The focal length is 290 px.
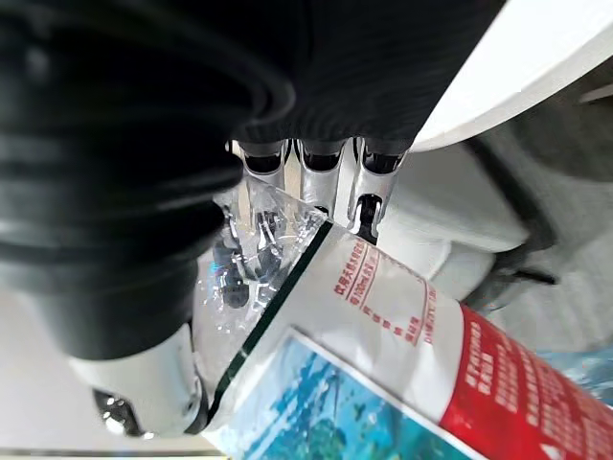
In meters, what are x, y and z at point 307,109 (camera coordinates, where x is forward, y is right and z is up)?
(0.071, 0.002, 0.032)

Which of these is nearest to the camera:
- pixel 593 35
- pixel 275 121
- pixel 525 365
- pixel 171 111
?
pixel 171 111

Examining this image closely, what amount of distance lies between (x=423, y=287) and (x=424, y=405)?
3.8 centimetres

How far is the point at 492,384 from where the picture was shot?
0.093m

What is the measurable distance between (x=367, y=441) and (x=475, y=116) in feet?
0.693

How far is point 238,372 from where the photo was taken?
0.286 feet

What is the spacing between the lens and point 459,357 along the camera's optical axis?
0.316 ft

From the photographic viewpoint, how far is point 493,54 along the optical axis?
0.616ft

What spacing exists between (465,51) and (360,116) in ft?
0.085

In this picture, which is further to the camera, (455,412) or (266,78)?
(455,412)

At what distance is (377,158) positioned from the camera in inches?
4.94

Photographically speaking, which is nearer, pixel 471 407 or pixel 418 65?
pixel 418 65

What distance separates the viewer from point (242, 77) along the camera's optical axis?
0.167ft

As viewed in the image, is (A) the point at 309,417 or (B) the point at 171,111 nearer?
(B) the point at 171,111

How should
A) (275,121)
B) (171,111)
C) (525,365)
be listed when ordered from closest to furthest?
1. (171,111)
2. (275,121)
3. (525,365)

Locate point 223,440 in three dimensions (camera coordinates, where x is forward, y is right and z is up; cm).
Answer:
(8.6, -2.2, -5.9)

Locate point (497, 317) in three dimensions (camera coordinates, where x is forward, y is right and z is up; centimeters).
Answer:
(73.7, 50.8, -19.5)

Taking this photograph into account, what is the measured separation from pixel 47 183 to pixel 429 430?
10.3 cm

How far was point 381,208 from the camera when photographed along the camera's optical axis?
154 mm

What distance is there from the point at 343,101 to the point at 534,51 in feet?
0.551

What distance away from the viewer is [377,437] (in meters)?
0.080

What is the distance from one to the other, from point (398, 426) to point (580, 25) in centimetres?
20.3

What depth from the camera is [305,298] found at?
0.310 ft
